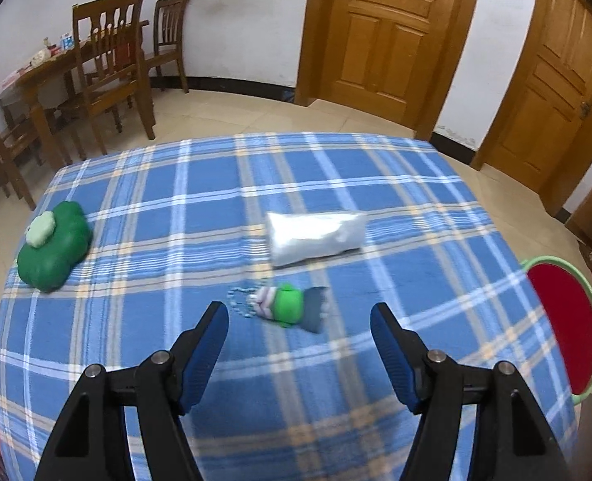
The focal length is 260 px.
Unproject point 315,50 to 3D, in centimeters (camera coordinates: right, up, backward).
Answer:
(12.1, 126.3, -135.3)

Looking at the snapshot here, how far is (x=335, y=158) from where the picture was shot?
0.901 ft

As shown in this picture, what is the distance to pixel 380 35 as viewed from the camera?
122.2 centimetres

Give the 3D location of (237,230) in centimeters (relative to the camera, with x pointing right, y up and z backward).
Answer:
(-4.7, 0.8, -20.0)

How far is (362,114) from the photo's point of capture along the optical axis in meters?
1.66

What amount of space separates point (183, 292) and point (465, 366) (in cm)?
16.7

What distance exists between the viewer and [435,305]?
0.558 feet

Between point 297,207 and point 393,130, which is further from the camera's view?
point 393,130

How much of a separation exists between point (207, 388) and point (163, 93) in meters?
2.43

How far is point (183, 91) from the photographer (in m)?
1.78

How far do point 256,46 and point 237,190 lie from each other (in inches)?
69.60

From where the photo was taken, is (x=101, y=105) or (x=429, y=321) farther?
(x=101, y=105)

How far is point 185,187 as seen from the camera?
0.742 feet

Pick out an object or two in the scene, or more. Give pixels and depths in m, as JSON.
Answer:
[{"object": "small green toy", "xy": [285, 305], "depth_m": 0.146}, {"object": "crumpled white plastic bag", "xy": [316, 239], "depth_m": 0.172}, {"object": "blue plaid tablecloth", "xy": [148, 197], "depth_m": 0.215}]

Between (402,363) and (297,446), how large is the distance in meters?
0.09

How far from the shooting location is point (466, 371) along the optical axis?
0.06 m

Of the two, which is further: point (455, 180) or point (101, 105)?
point (101, 105)

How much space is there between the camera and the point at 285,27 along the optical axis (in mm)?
1233
